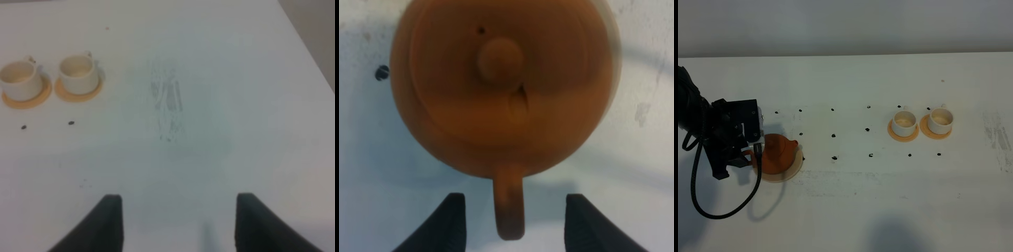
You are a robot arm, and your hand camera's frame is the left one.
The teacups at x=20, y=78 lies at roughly 222 millimetres from the camera.
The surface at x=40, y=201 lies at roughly 164 millimetres from the camera.
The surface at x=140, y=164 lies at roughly 180 millimetres from the camera.
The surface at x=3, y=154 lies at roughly 186 millimetres from the camera.
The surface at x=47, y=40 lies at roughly 270 millimetres from the camera.
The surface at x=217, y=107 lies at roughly 213 millimetres from the camera.
